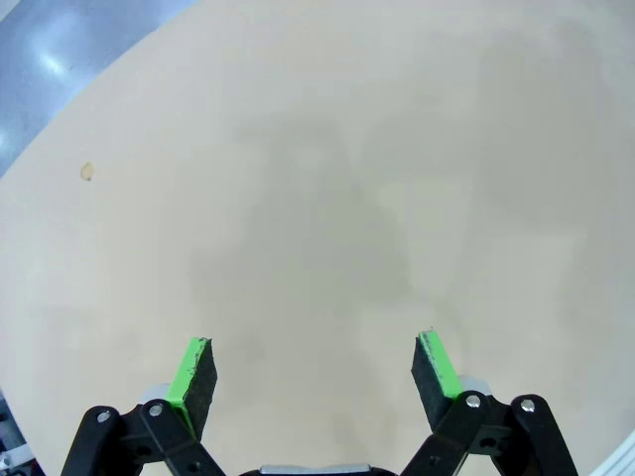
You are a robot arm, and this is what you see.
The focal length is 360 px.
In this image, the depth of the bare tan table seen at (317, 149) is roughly 27 cm.
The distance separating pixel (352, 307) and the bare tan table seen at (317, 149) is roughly 12 cm.
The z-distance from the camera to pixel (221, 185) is 27 cm.
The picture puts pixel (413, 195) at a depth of 26 cm.
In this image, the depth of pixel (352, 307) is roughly 25 cm.
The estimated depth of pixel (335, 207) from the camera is 26 cm.
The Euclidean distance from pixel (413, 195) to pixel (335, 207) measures 6 cm.
